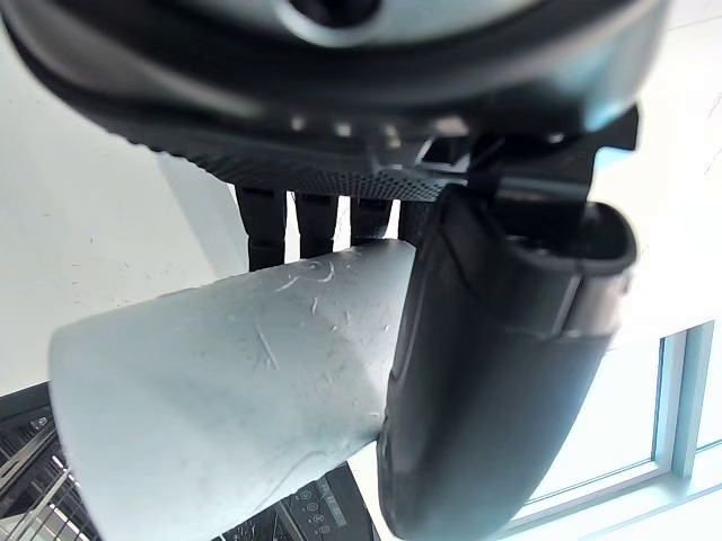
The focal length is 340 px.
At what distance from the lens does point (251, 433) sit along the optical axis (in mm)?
73

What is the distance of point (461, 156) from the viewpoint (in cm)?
6.1

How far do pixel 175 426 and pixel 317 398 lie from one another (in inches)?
1.15

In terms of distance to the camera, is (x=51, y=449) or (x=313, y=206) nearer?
(x=313, y=206)

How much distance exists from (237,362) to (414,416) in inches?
1.67

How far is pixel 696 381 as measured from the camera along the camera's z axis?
3.302 ft

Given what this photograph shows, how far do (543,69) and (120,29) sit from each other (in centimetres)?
5.3

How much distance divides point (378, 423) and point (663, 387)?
134.5 centimetres

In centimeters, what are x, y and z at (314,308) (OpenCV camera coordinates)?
(-1.6, 0.7, 9.1)

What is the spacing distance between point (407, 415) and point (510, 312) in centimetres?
3.1

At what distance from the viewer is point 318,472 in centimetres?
8.0

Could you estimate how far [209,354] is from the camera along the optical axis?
78 mm

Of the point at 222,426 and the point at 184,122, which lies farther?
the point at 222,426

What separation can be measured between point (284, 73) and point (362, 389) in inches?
2.66

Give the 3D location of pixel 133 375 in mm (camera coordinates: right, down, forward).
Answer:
(-51, 19, 73)

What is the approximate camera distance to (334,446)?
79 millimetres

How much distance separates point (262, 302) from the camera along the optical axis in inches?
3.48

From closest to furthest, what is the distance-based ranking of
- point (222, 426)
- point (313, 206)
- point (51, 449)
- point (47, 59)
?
point (47, 59) → point (222, 426) → point (313, 206) → point (51, 449)

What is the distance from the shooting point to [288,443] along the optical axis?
2.97 inches

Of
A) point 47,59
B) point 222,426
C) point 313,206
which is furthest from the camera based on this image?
point 313,206

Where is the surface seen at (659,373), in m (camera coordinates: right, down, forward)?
(0.861, 0.273, 1.031)

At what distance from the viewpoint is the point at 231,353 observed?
7.9 centimetres
